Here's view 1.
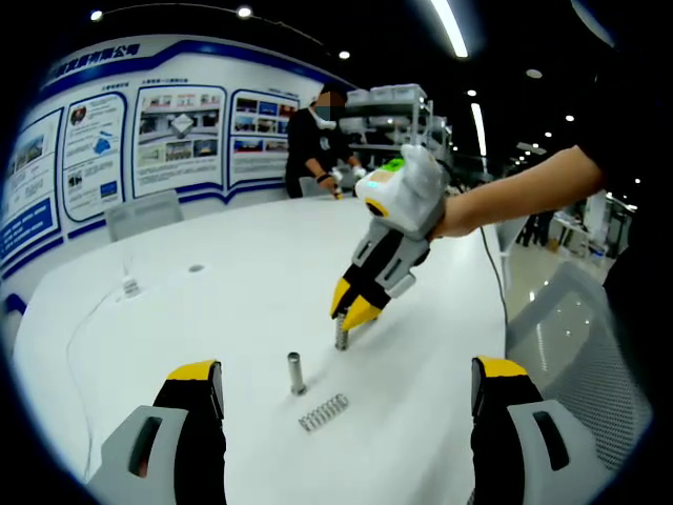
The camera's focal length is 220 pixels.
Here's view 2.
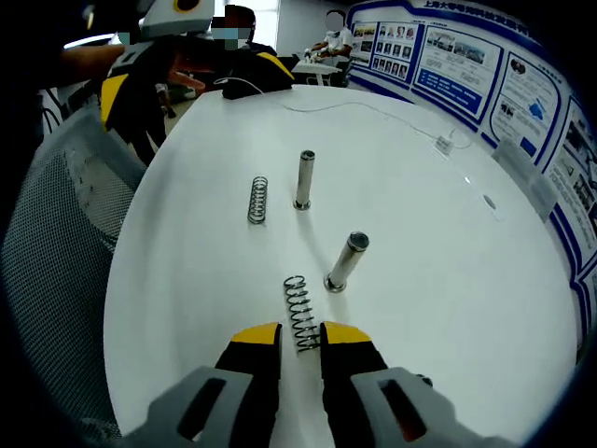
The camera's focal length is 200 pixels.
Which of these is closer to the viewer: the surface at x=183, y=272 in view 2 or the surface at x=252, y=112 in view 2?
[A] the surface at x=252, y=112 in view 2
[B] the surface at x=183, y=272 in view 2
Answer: B
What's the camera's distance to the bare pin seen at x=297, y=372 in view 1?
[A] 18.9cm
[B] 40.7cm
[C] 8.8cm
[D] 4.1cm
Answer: A
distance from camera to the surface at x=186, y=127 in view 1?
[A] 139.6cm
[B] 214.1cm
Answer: A
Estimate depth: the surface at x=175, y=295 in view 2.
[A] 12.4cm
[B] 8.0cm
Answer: A
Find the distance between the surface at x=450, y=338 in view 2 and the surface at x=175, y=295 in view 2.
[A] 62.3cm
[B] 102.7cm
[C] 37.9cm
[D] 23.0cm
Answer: D
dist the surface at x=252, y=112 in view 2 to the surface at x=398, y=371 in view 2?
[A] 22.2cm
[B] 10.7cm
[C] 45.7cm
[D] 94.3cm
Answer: C
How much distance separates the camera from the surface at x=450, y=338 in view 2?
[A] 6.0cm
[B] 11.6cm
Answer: B
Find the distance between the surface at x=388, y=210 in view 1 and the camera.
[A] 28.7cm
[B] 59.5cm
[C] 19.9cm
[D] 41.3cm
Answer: C
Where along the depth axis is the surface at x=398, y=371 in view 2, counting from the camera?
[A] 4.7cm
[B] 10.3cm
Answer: A
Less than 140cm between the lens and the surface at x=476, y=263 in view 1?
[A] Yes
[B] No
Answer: A
